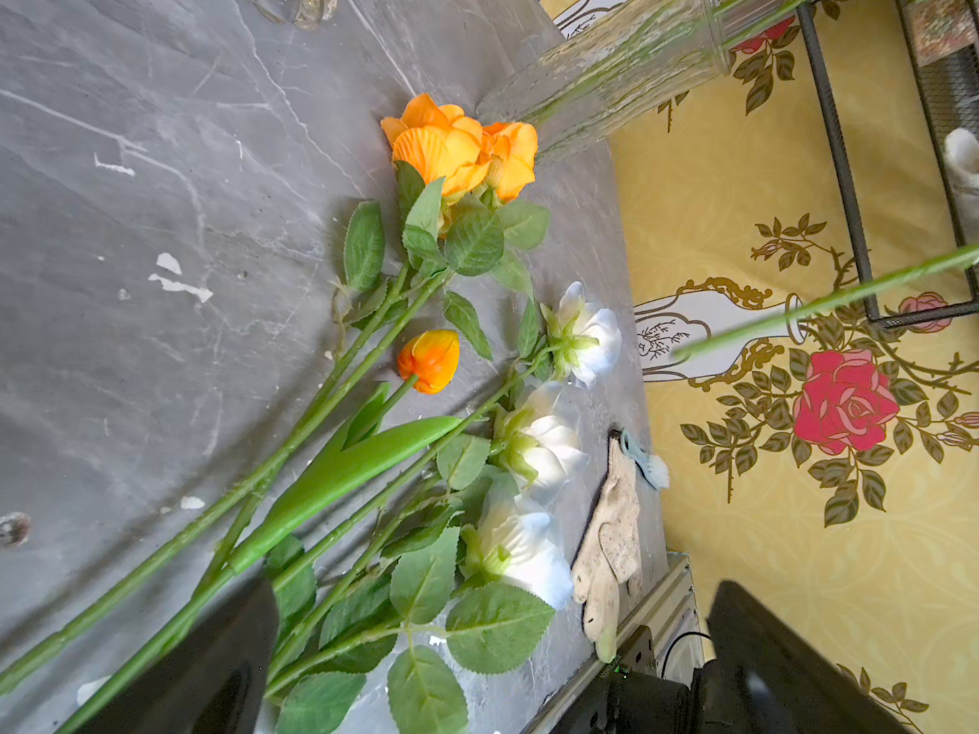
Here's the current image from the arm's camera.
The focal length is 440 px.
If the robot picked up the cream-white bloom at (586,339), it would carry it to the orange bud at (432,353) by moving it to the left in the frame.
Taking the cream-white bloom at (586,339) as reference, the leaf at (423,691) appears on the left side in the photo.
The answer for where the leaf at (423,691) is vertically in the image relative to the cream-white bloom at (586,339) is down.
